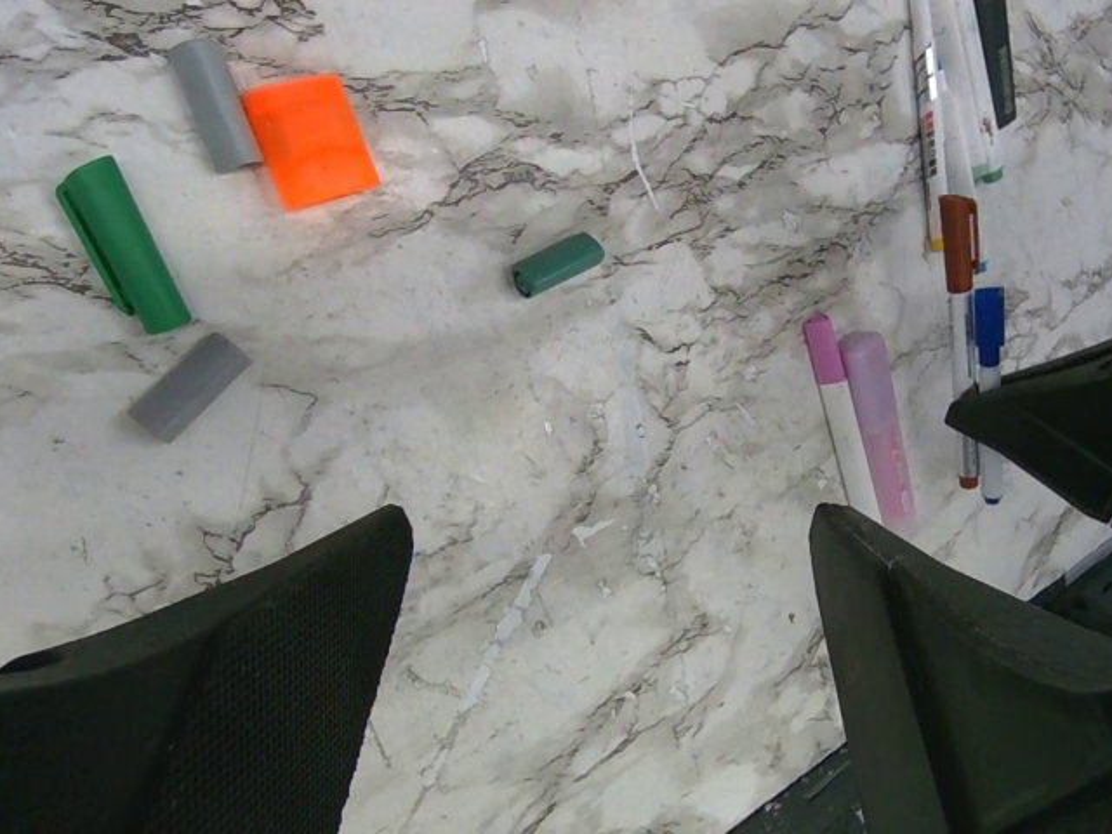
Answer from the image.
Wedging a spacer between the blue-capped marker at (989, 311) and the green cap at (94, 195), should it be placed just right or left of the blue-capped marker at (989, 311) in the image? left
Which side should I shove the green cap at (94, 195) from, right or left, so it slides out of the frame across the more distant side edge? left
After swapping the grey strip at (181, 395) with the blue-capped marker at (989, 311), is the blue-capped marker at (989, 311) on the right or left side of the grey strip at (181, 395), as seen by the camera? left
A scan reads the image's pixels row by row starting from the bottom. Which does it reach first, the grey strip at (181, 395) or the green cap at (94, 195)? the grey strip
